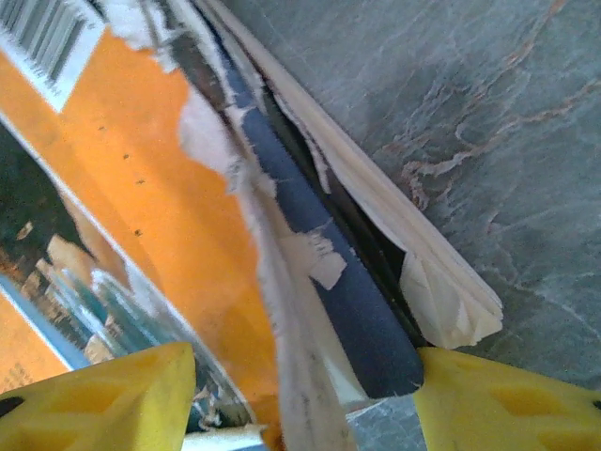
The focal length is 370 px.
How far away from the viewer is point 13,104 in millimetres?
101

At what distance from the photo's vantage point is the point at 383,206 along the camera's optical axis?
0.264 feet

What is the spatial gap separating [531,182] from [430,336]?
0.134 ft

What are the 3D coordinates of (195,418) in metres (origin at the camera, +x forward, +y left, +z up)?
(0.107, 0.032, -0.057)

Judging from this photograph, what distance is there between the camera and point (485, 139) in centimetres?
7.8

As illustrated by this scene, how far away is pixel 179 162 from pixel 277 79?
0.030 m

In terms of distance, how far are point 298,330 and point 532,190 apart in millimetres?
59

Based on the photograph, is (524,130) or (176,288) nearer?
(524,130)

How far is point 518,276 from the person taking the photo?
0.271ft

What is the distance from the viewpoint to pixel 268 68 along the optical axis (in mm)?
85

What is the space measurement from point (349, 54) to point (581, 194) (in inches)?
2.24

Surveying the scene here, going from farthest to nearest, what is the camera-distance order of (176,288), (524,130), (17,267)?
(17,267) > (176,288) > (524,130)

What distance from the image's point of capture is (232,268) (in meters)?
0.090

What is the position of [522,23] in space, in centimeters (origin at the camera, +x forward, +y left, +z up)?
(7.0, -4.2, 3.9)

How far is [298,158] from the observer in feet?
0.268

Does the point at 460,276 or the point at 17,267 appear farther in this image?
the point at 17,267

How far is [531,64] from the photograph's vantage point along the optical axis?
0.072 m

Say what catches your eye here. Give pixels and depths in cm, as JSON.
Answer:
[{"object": "orange cover", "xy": [123, 160], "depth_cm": 9.5}]
